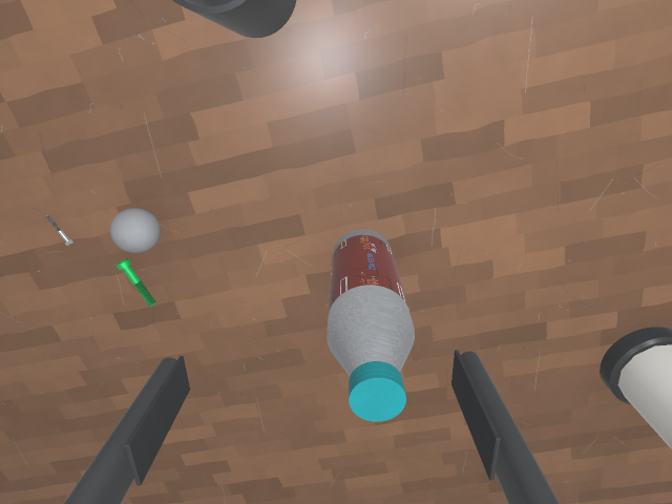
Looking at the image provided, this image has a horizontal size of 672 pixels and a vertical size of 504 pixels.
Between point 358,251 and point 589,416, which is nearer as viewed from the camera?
point 358,251

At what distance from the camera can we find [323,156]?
0.333 meters

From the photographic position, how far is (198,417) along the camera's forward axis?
1.495ft

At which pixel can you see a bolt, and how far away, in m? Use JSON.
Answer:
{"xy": [135, 280], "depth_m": 0.374}

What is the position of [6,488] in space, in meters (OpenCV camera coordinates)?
(-0.436, 0.314, 0.512)

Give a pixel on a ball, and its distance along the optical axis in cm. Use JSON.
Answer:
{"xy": [134, 230], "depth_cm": 32.4}

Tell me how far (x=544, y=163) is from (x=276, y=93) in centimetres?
23.4

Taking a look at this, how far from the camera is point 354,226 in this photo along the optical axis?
358 mm

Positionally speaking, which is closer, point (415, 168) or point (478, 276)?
point (415, 168)

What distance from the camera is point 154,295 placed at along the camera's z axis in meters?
0.391

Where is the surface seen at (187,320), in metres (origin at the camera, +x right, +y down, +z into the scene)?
(-0.155, 0.072, 0.402)

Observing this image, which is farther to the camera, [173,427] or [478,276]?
[173,427]

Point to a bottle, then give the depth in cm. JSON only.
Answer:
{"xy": [369, 323], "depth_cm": 23.0}

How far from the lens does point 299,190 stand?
345 mm

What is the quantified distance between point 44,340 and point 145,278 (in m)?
0.145

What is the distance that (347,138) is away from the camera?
0.327 meters

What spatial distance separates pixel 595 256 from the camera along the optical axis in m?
0.366

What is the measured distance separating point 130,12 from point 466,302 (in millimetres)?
381

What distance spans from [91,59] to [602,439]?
650mm

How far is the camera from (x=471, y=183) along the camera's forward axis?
1.116 feet
